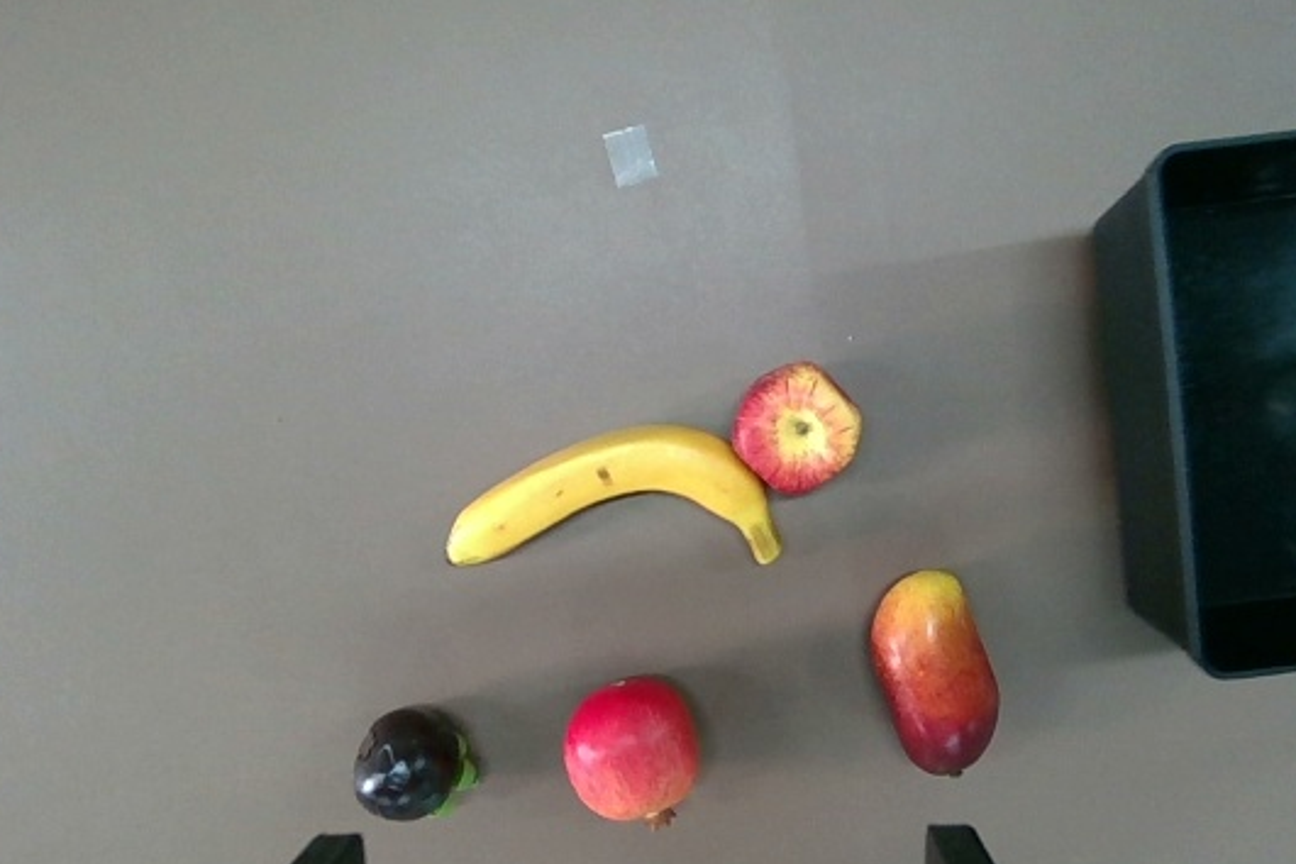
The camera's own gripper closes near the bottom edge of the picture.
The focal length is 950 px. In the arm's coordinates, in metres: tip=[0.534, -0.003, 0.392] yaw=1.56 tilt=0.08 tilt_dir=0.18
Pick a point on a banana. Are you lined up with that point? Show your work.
Banana: pixel (648, 457)
Going straight down, the gripper lands at: (684, 492)
Error right in the image ≈ -0.019 m
Error up in the image ≈ 0.021 m
Image right, in the arm's axes = (cos(yaw), sin(yaw)) = (cos(1.56), sin(1.56)) = (0.011, 1.000)
Image up, in the arm's axes = (-sin(yaw), cos(yaw)) = (-1.000, 0.011)
Move = error right · image right + error up · image up = -0.019 · (0.011, 1.000) + 0.021 · (-1.000, 0.011) = (-0.021, -0.019) m
Goal = tip + move = (0.534, -0.003) + (-0.021, -0.019) = (0.513, -0.022) m
Length of the move = √((-0.021)² + (-0.019)²) = 0.028 m
Lined up (within 0.02 m)? 0.028 ≥ 0.02, so no
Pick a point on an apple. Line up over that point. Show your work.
Apple: pixel (799, 425)
Going straight down, the gripper lands at: (684, 492)
Error right in the image ≈ 0.061 m
Error up in the image ≈ 0.039 m
Image right, in the arm's axes = (cos(yaw), sin(yaw)) = (cos(1.56), sin(1.56)) = (0.011, 1.000)
Image up, in the arm's axes = (-sin(yaw), cos(yaw)) = (-1.000, 0.011)
Move = error right · image right + error up · image up = 0.061 · (0.011, 1.000) + 0.039 · (-1.000, 0.011) = (-0.038, 0.061) m
Goal = tip + move = (0.534, -0.003) + (-0.038, 0.061) = (0.496, 0.058) m
Length of the move = √((-0.038)² + 0.061²) = 0.072 m
Lined up before the move (within 0.02 m)? 0.072 ≥ 0.02, so no
